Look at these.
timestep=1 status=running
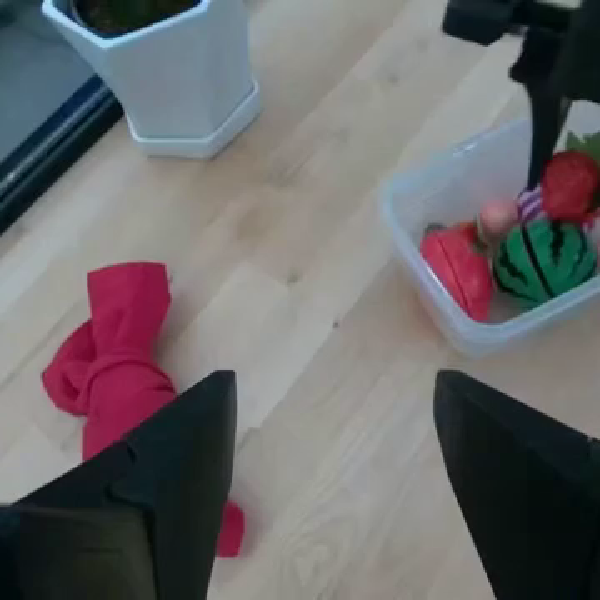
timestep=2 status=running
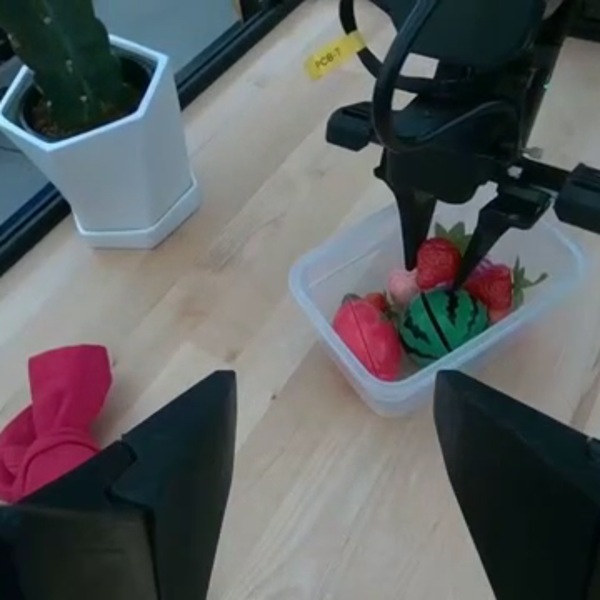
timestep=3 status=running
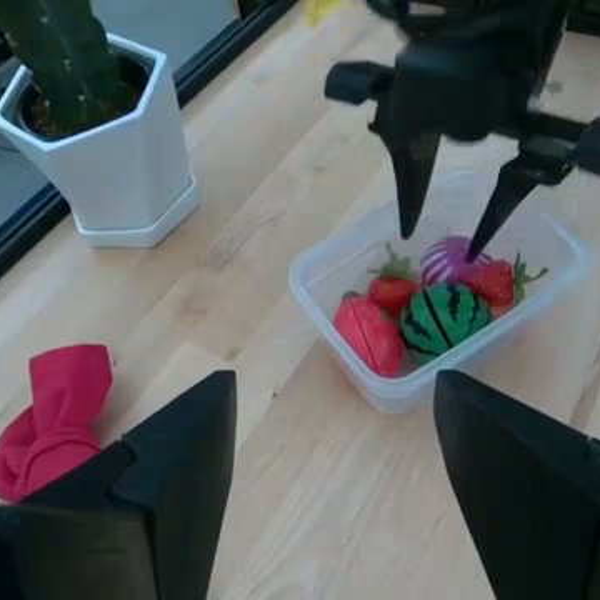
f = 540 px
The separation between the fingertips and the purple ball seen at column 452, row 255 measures 31.9 centimetres.
